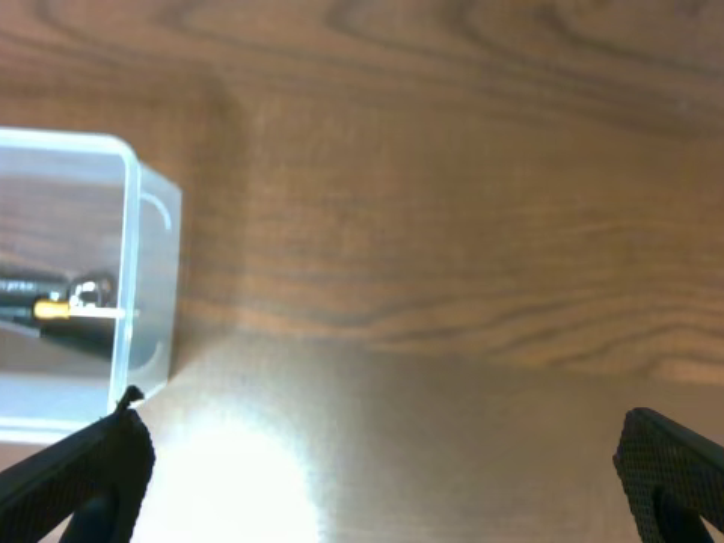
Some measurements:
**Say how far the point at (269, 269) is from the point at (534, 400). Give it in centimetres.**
23.4 cm

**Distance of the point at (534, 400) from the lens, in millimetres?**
379 mm

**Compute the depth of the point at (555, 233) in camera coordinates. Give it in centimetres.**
38.0 cm

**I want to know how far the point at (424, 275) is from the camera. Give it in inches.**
15.2 in

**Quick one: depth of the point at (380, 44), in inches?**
15.4 in

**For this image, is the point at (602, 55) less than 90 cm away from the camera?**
yes

